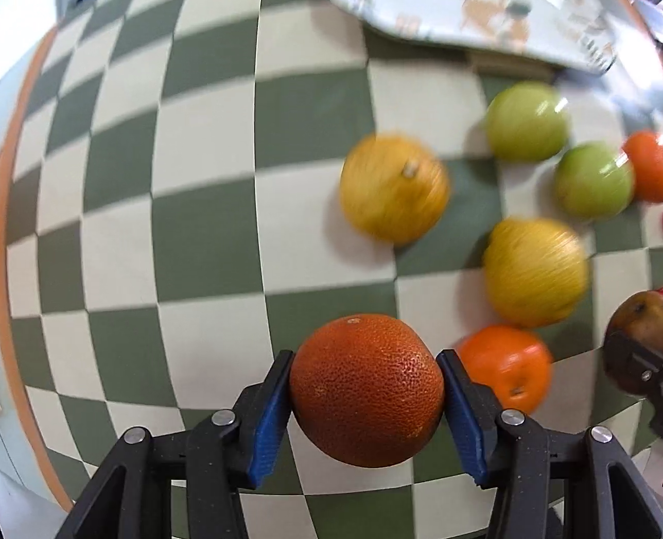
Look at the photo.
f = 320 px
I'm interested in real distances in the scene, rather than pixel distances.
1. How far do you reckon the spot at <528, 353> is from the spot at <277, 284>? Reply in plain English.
approx 6.0 inches
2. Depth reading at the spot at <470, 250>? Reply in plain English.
It's 7.3 inches away.
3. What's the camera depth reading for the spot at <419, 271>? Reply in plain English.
It's 7.4 inches away.
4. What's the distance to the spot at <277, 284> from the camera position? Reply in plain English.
7.5 inches.
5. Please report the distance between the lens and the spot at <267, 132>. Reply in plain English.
It's about 7.5 inches away.
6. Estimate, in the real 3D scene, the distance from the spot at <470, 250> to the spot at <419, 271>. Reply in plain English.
My estimate is 1.4 inches.
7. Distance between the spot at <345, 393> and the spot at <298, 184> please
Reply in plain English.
About 5.5 inches.
